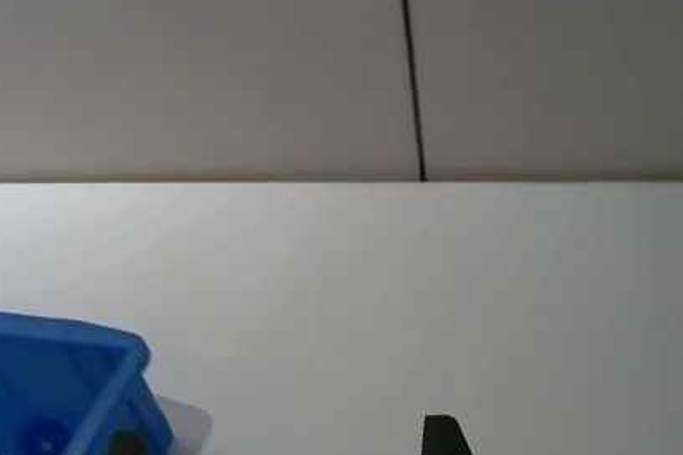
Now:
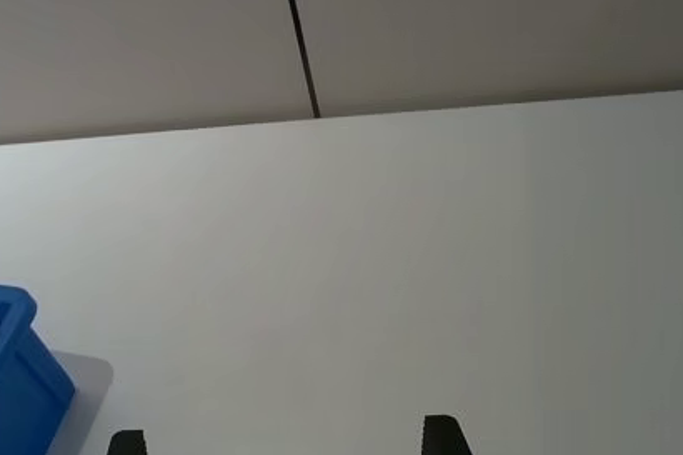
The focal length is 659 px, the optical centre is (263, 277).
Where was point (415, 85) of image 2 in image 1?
[531, 156]
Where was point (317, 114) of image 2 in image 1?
[425, 176]
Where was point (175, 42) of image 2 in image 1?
[292, 99]
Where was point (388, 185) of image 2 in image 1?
[501, 257]
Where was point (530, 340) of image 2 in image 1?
[657, 437]
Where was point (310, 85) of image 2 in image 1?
[420, 148]
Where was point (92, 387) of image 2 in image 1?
[190, 436]
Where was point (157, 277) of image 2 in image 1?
[259, 330]
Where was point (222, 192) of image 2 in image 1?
[327, 249]
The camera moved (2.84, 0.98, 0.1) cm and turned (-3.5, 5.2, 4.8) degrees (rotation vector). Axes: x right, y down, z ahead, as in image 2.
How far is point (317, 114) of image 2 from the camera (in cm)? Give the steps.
In image 1: (425, 176)
Lens distortion: small
Without the rotation = (425, 176) rotated by (3.5, -5.2, -4.8) degrees = (354, 126)
Shift in x = 354 - 317 = 37 px
Pixels from centre = 354 - 263 = 91 px
Depth = (focal length * move right - pixels from centre * move ahead) / shift = (659 * 2.84 - 91 * 0.1) / 37 = (1871.56 - 9.1) / 37 = 1862.46 / 37 = 50.3 cm
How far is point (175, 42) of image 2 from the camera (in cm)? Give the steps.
In image 1: (292, 99)
Lens distortion: small
Without the rotation = (292, 99) rotated by (3.5, -5.2, -4.8) degrees = (215, 55)
Shift in x = 215 - 175 = 40 px
Pixels from centre = 215 - 263 = -48 px
Depth = (focal length * move right - pixels from centre * move ahead) / shift = (659 * 2.84 - (-48) * 0.1) / 40 = (1871.56 - (-4.8)) / 40 = 1876.36 / 40 = 46.9 cm
